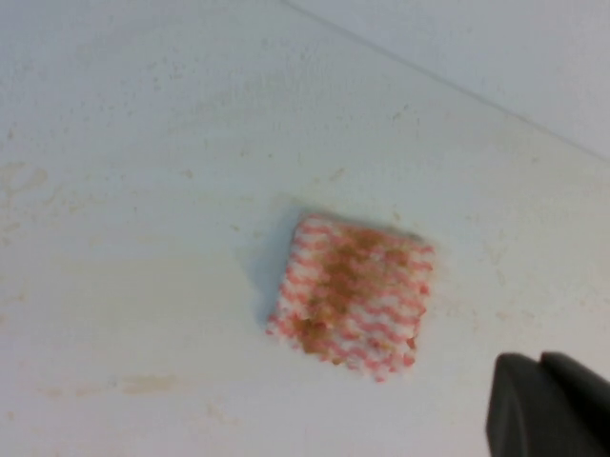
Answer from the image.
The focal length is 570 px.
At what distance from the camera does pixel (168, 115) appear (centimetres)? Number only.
50.6
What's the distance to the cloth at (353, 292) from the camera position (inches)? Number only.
17.2
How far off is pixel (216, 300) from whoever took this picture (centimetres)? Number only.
45.0
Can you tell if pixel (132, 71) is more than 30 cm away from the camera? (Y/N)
Y.
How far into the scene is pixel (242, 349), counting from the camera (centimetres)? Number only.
43.7
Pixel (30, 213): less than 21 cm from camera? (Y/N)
N.
